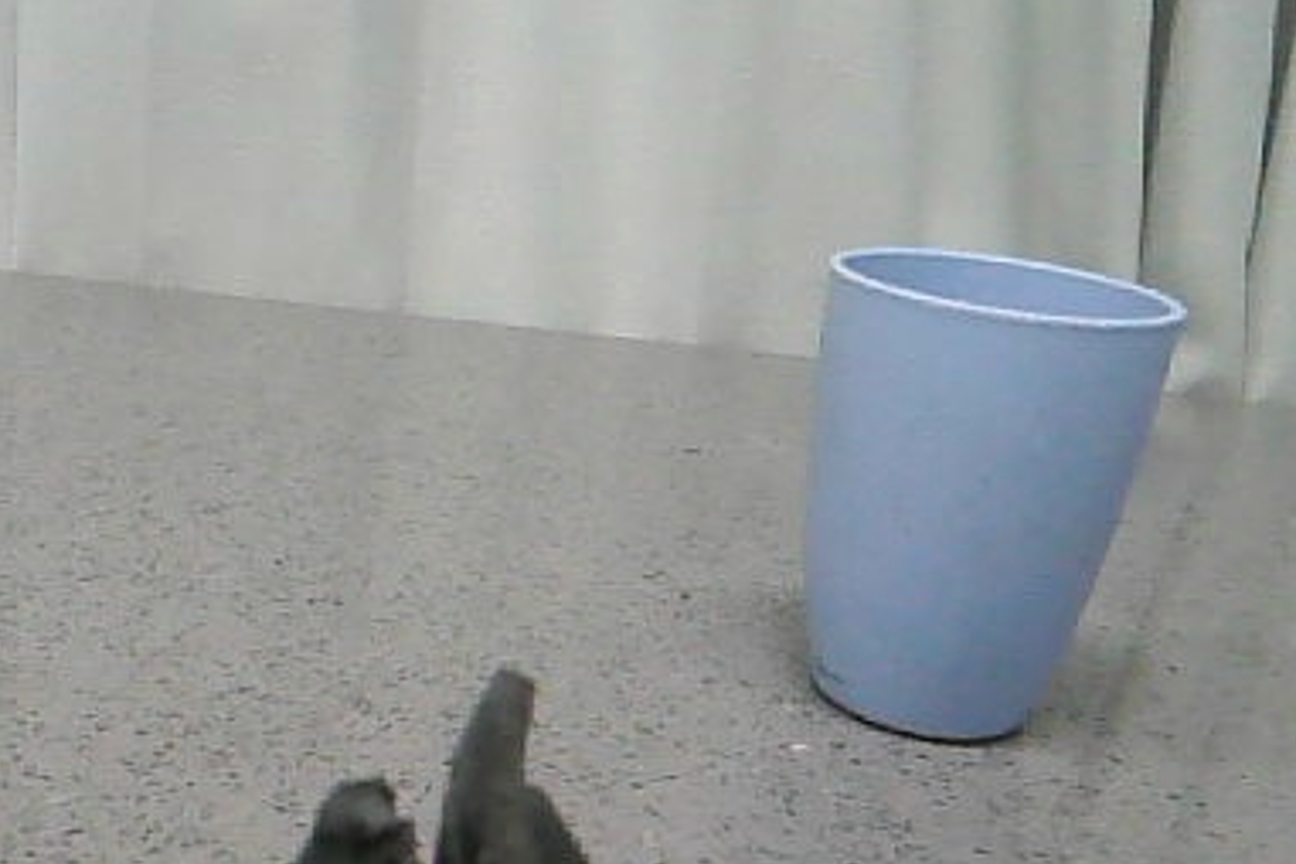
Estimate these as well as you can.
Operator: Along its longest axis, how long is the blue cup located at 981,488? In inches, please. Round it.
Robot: 5in
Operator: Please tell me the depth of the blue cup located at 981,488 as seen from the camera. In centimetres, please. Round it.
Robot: 37cm
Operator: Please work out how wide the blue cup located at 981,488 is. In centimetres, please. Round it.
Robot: 7cm
